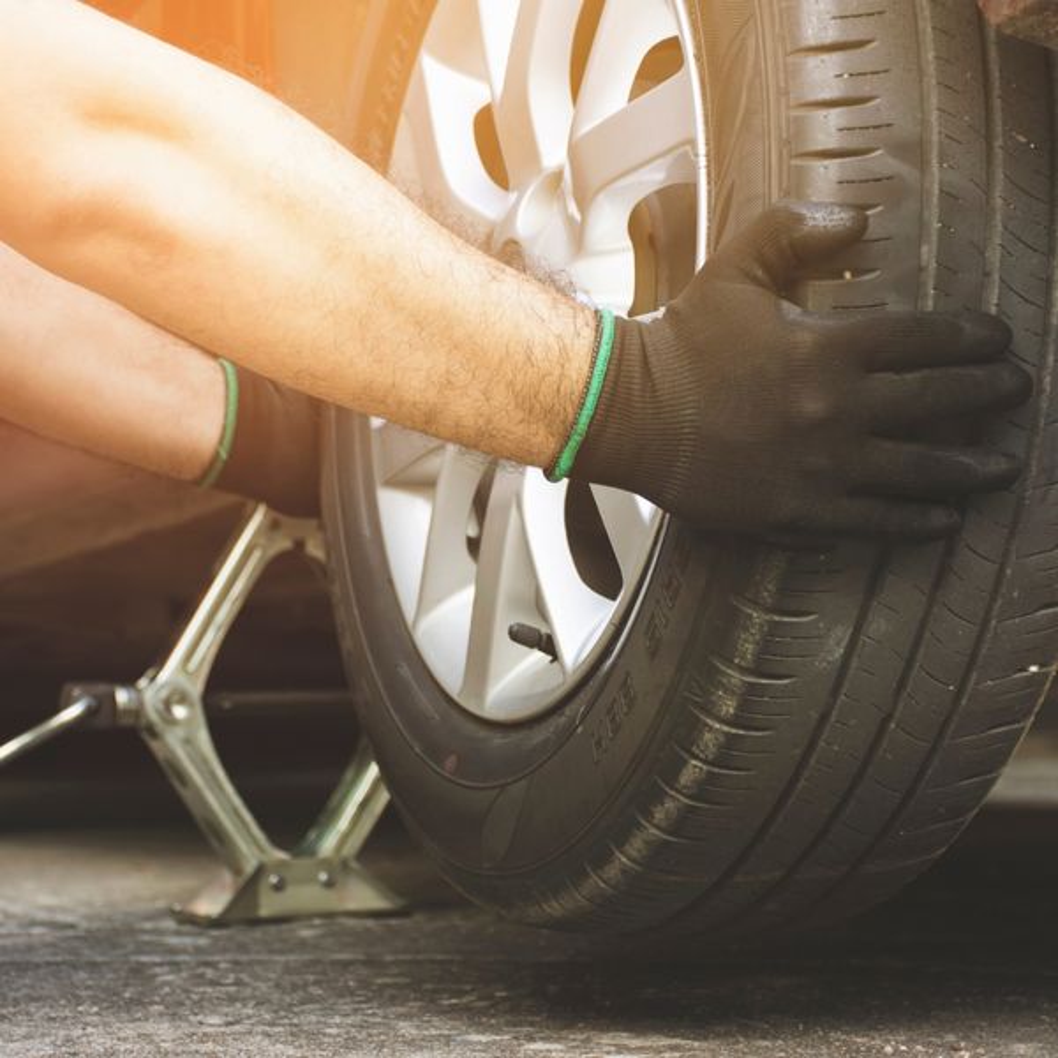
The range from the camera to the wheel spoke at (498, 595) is 1.57 metres.
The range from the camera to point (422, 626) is 1.65 metres.
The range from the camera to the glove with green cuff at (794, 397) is 1.28 metres.
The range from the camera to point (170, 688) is 2.01 metres.
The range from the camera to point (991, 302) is 1.26 metres.
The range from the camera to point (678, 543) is 1.33 metres.
